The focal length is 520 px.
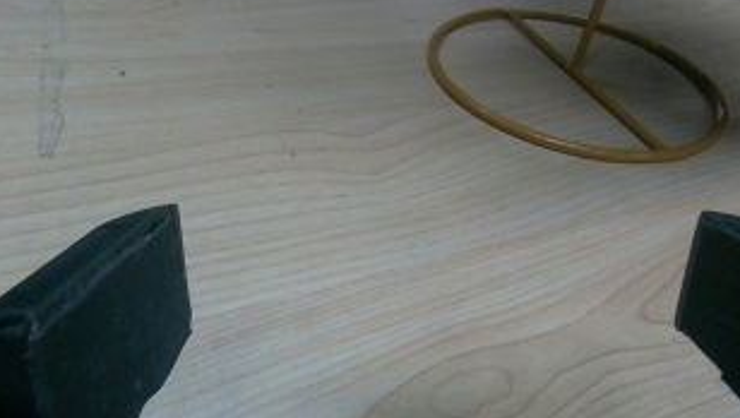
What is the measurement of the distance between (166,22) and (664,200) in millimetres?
269

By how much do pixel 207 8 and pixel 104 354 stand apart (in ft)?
0.940

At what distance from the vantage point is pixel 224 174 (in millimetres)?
200

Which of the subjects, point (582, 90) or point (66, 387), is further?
point (582, 90)

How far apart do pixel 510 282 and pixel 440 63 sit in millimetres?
154

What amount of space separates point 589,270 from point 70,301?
0.162 metres

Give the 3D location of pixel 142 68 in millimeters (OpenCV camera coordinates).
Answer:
(-109, -68, 254)

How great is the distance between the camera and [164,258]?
0.268 ft

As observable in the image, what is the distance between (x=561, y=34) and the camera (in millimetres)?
329

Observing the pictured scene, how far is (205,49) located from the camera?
0.901 feet

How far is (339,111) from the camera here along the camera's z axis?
0.788 ft

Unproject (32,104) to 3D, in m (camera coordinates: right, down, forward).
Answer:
(-0.143, -0.044, 0.224)

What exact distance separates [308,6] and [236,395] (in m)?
0.262

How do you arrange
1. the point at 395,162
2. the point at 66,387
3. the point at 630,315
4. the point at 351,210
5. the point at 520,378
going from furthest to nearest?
the point at 395,162, the point at 351,210, the point at 630,315, the point at 520,378, the point at 66,387

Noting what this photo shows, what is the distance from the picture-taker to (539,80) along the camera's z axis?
282 mm

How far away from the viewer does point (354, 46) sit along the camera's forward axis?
292mm

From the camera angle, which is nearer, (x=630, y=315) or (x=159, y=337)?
(x=159, y=337)

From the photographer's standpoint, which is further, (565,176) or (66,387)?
(565,176)

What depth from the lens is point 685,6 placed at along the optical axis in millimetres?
390

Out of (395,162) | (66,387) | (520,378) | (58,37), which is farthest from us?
(58,37)

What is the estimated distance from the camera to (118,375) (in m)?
0.071

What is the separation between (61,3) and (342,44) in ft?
0.534

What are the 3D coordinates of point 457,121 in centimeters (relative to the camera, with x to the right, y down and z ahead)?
(4.1, -4.1, 24.3)
